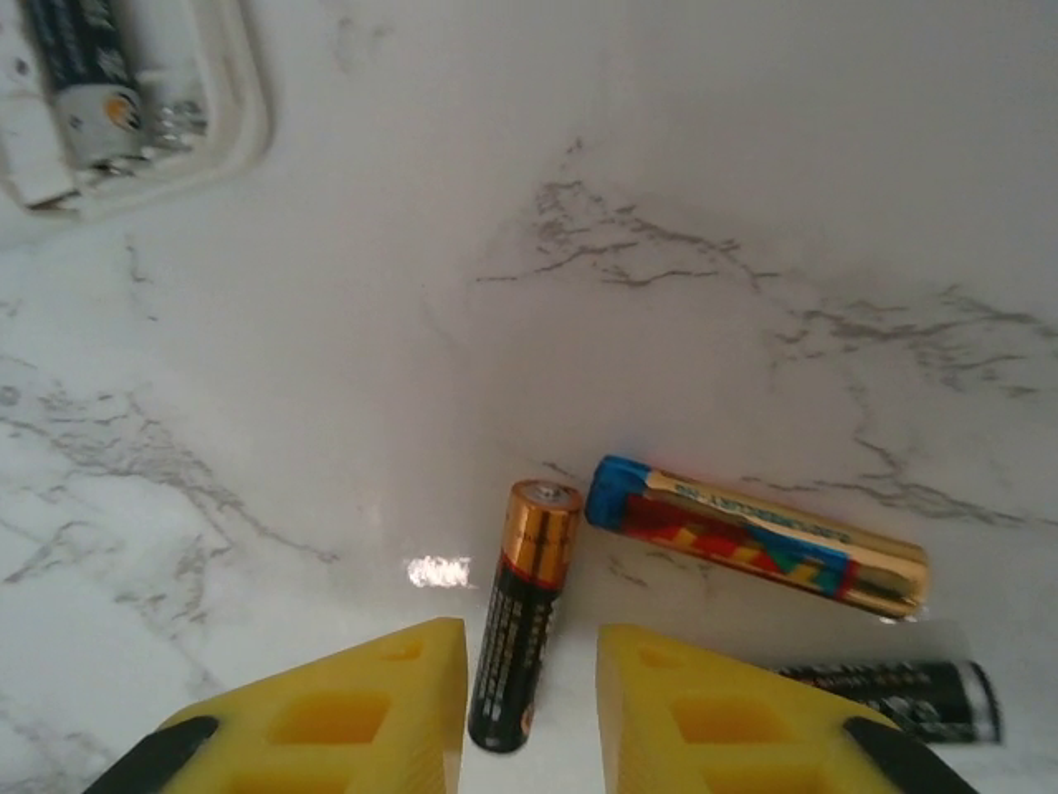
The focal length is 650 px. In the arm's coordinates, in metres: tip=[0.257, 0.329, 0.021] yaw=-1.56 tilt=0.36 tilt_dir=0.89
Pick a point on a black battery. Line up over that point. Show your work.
Black battery: pixel (943, 702)
Going straight down, the gripper lands at: (534, 651)
Gap right in the image ≈ 0.055 m
Gap up in the image ≈ -0.002 m
Image right, in the arm's axes = (cos(yaw), sin(yaw)) = (cos(-1.56), sin(-1.56)) = (0.011, -1.000)
Image up, in the arm's axes = (-sin(yaw), cos(yaw)) = (1.000, 0.011)
Move = gap right * image right + gap up * image up = 0.055 * (0.011, -1.000) + (-0.002) * (1.000, 0.011) = (-0.001, -0.055) m
Target = tip + move = (0.257, 0.329) + (-0.001, -0.055) = (0.256, 0.274) m
Length of the move = sqrt((-0.001)^2 + (-0.055)^2) = 0.055 m
Lined up before moving (within 0.02 m)? 0.055 >= 0.02, so no
